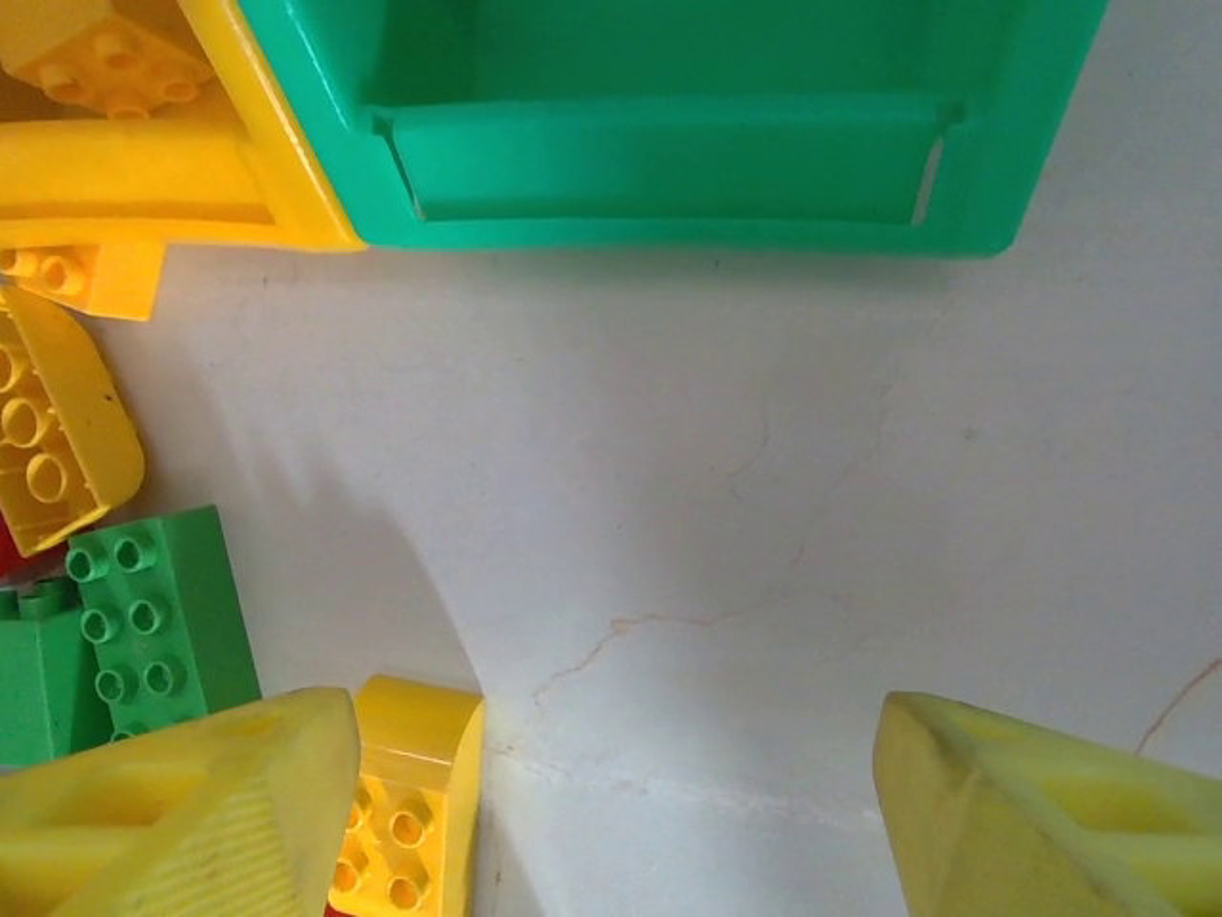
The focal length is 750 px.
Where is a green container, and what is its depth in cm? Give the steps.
Position in the image: (846, 125)
Edge pixels: (304, 127), (1056, 127)
Span in pixels = 1056 - 304 = 752 px
True span: about 11.9 cm
Distance from the camera = focal length * true span / span in pixels = 750 * 11.9 / 752 = 11.9 cm
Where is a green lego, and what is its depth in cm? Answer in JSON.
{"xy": [163, 625], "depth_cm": 18.7}
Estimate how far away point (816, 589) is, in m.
0.17
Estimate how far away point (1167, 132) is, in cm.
14.1
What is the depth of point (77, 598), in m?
0.20
